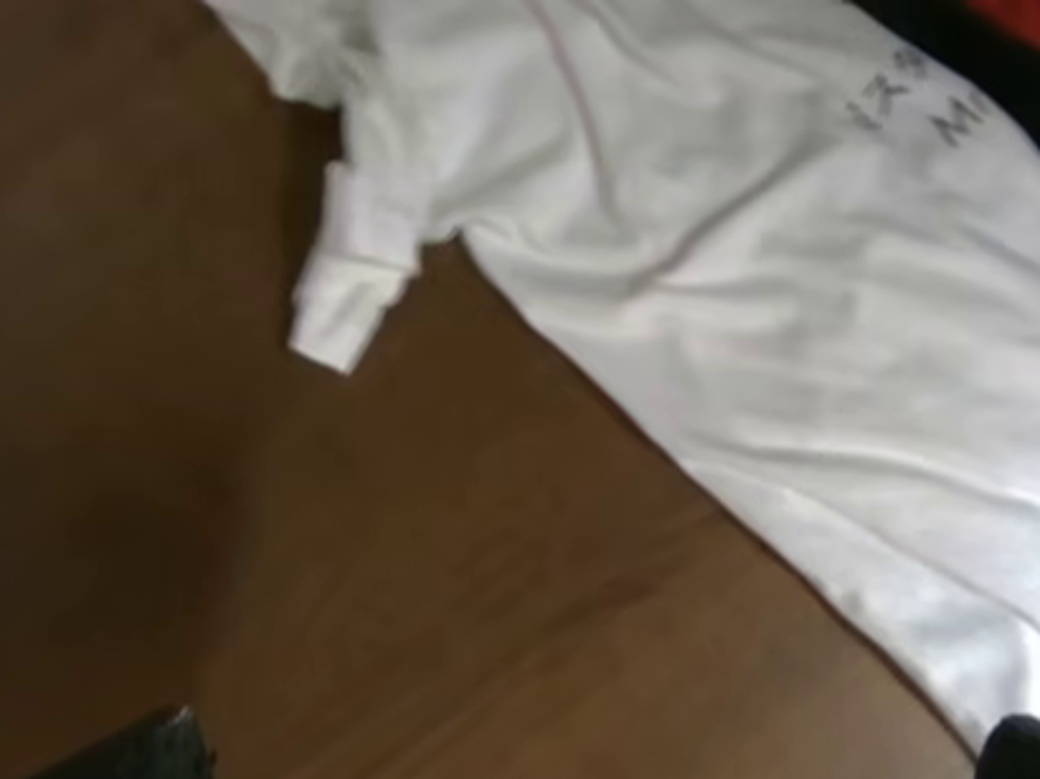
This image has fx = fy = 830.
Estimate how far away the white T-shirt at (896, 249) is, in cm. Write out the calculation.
Physical span ~ 18.6 cm
Opposite edges: (741, 516), (985, 97)
Span in pixels = sqrt((985 - 741)**2 + (516 - 97)**2) = 485 px
Depth = focal length * physical span / span in pixels = 830 * 18.6 / 485 = 31.8 cm
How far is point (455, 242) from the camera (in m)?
0.344
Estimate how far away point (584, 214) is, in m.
0.326
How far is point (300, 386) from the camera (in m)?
0.334
